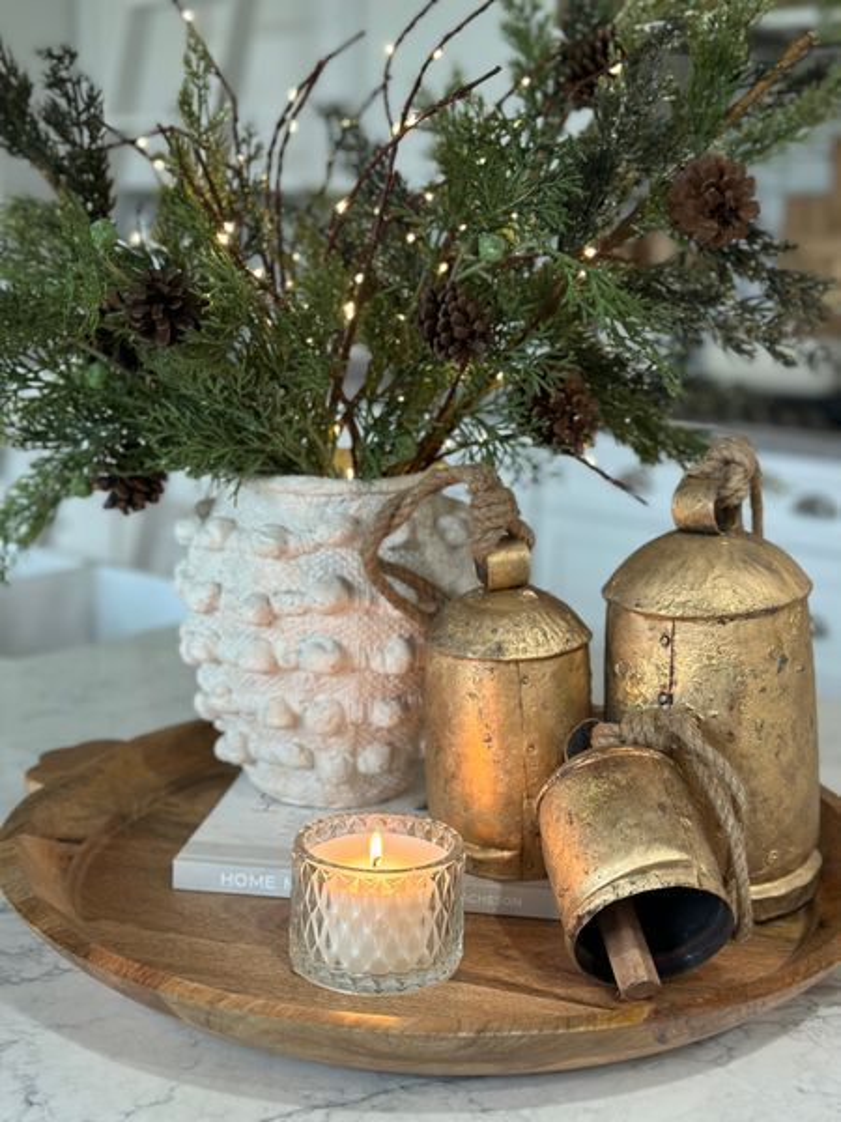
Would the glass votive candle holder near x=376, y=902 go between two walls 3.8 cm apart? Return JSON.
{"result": false}
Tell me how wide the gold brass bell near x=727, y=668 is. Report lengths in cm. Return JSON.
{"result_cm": 11.1}
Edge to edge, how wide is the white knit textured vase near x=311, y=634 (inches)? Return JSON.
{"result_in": 7.4}
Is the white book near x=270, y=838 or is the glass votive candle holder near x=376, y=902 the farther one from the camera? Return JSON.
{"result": "white book"}
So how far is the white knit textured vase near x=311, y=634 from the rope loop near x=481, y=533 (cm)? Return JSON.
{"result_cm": 13.6}
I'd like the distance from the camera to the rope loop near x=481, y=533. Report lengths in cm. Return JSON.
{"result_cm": 127.5}
